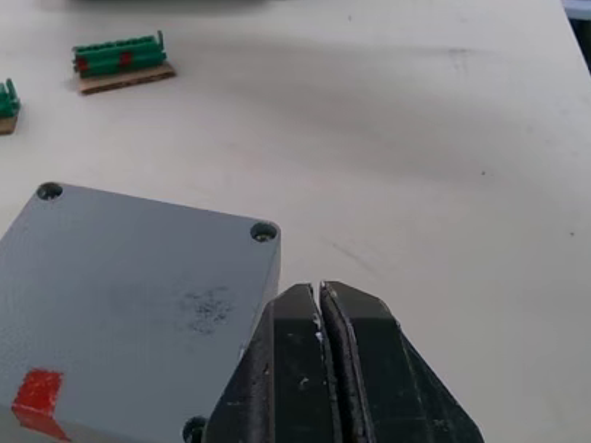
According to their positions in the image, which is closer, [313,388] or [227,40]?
[313,388]

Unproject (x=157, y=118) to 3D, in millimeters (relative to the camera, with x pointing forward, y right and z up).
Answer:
(285, -69, 51)

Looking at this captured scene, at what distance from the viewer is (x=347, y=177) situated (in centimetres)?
26.5

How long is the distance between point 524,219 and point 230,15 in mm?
214

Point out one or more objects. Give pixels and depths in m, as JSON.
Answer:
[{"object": "lid", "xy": [131, 279], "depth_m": 0.149}]

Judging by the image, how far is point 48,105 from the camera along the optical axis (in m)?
0.29

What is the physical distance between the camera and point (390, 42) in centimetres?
34.9

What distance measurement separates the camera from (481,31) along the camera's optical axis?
36.8cm

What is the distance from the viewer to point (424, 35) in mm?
359

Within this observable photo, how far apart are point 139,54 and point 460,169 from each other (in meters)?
0.17

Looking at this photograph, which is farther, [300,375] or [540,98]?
[540,98]

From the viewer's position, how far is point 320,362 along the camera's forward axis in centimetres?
7.0

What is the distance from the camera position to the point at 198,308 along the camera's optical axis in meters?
0.14

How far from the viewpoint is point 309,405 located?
0.06 metres

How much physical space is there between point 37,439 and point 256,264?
0.07 metres

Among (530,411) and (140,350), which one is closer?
(140,350)

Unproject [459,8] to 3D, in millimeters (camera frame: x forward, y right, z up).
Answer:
(387, 106, 139)

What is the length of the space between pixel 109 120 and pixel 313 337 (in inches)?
9.34
